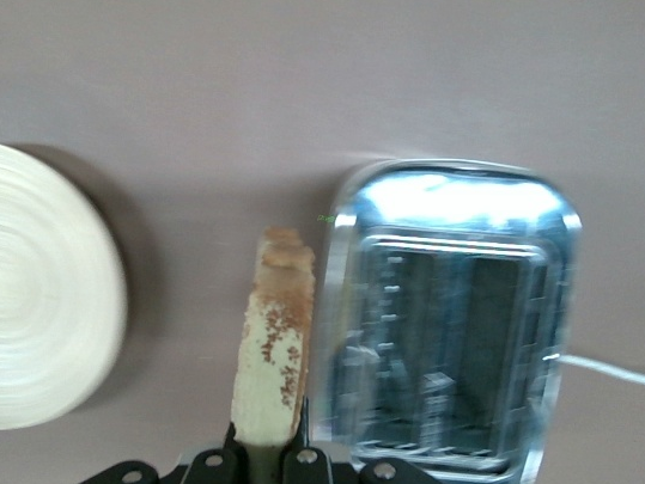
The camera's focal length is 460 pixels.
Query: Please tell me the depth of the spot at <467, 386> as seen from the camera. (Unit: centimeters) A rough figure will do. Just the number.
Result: 32
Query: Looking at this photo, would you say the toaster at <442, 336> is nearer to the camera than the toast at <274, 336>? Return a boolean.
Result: False
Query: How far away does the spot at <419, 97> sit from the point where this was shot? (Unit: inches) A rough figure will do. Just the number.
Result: 18
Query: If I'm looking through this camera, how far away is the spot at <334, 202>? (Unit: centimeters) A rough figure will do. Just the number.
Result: 46
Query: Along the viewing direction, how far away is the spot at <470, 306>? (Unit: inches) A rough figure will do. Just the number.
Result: 12
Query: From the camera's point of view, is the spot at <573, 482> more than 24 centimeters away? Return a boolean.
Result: True
